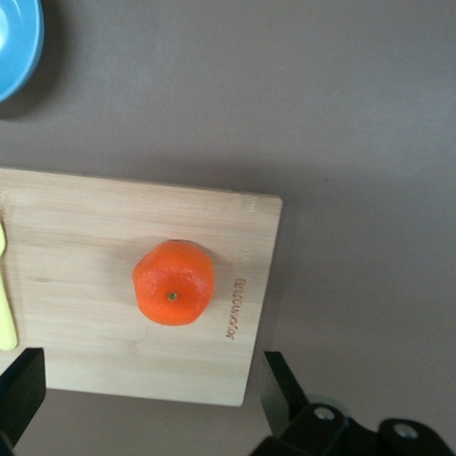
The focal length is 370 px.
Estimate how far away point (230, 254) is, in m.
0.36
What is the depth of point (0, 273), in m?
0.36
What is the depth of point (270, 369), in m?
0.14
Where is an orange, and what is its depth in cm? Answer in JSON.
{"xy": [172, 282], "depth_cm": 30.7}
